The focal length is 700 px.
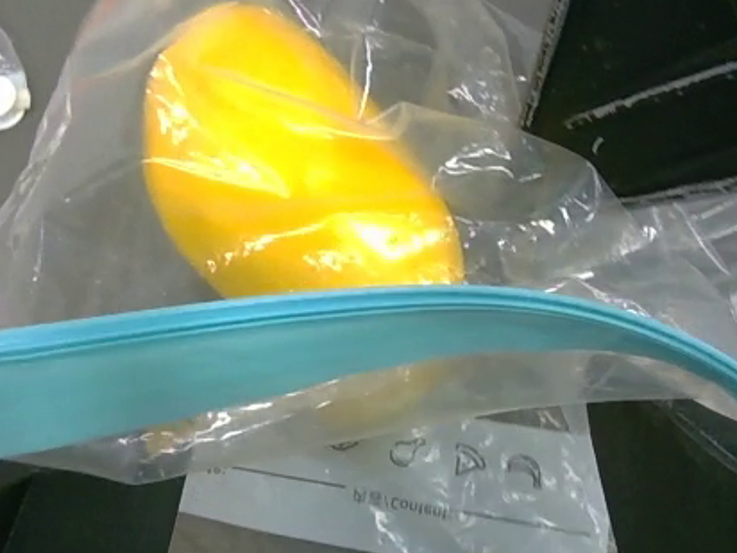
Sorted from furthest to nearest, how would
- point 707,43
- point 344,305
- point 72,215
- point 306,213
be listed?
point 72,215, point 306,213, point 707,43, point 344,305

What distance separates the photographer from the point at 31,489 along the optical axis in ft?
0.276

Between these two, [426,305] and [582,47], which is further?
[582,47]

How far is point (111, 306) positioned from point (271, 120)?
0.072 m

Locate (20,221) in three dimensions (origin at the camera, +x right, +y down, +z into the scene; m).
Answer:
(-0.103, -0.016, 0.208)

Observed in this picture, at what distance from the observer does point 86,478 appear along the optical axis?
9.9 cm

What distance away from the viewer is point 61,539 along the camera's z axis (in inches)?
3.57

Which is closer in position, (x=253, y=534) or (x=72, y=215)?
(x=253, y=534)

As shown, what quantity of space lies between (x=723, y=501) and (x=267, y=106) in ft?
0.424

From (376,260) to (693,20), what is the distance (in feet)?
0.258

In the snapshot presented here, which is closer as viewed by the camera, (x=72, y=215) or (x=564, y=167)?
(x=564, y=167)

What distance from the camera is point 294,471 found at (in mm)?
185

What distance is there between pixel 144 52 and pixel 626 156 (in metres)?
0.153

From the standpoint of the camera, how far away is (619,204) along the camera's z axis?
16.4 centimetres

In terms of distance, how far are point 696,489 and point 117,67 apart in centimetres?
20.4

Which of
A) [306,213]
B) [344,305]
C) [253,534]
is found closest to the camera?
[344,305]

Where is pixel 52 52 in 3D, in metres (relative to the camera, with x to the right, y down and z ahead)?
(-0.107, -0.076, 0.239)

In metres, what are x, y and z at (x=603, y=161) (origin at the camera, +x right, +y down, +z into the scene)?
(0.054, -0.026, 0.159)

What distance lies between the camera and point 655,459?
0.108 metres

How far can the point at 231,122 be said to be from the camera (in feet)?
0.553

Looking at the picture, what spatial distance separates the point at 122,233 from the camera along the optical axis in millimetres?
204

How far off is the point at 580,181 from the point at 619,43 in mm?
35

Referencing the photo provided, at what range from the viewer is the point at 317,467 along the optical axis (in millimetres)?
185
